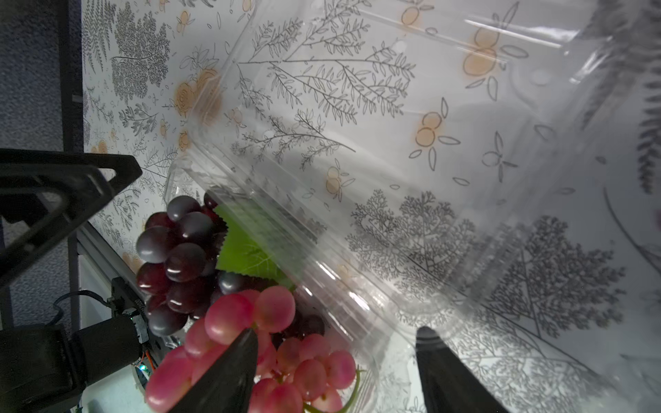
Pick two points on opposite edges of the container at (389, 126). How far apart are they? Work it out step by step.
Real size ≈ 22.7 cm
Edge pixels: (237, 42), (525, 237)
Size in pixels = √((525 − 237)² + (237 − 42)²) = 348 px
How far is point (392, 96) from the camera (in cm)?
12.7
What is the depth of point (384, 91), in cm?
13.0
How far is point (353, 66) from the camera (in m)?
0.138
